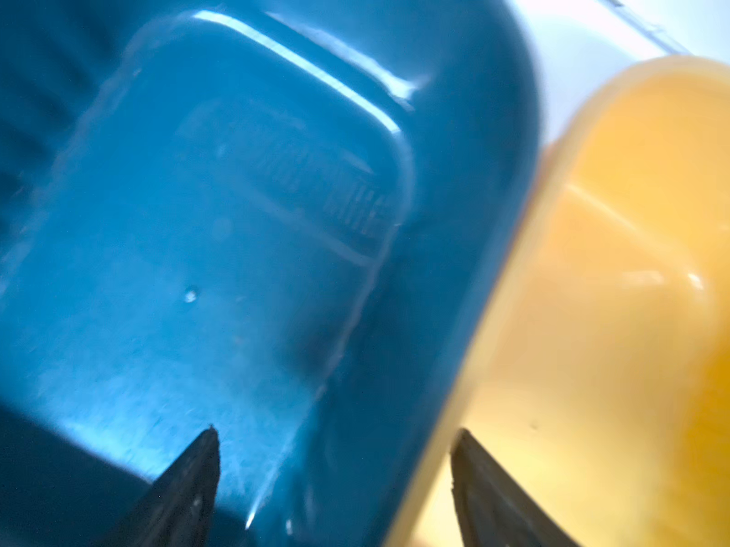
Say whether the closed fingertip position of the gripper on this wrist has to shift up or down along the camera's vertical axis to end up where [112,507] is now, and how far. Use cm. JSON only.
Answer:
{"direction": "down", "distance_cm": 3.8}

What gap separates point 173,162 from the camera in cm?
12.3

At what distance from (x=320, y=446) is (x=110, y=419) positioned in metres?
0.086

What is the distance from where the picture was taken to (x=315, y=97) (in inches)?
5.42

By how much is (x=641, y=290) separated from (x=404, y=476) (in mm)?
166

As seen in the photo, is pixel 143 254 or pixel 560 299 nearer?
pixel 143 254

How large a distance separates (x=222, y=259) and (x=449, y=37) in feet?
0.374

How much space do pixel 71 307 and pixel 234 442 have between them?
84mm

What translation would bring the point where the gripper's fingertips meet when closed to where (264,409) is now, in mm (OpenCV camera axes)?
(-33, 5, 35)

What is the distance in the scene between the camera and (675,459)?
0.175m

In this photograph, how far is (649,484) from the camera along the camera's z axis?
0.565 ft

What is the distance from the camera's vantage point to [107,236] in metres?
0.116

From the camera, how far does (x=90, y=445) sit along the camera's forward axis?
113 millimetres

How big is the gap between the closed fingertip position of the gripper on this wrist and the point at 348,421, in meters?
0.029

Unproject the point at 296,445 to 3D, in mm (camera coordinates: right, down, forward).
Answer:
(-30, 69, 131)

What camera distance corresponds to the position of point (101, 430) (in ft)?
0.374

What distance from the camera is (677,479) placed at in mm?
173

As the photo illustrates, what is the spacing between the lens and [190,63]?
12.5 centimetres

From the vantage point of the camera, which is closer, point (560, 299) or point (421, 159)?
point (421, 159)

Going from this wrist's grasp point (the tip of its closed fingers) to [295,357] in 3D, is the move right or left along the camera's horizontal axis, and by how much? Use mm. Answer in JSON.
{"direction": "left", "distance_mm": 21}

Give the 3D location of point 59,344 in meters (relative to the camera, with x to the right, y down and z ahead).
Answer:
(-0.122, 0.027, 0.111)

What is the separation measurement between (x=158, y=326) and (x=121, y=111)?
8.6 centimetres

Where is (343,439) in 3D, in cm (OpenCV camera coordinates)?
(-0.9, 6.1, 12.1)
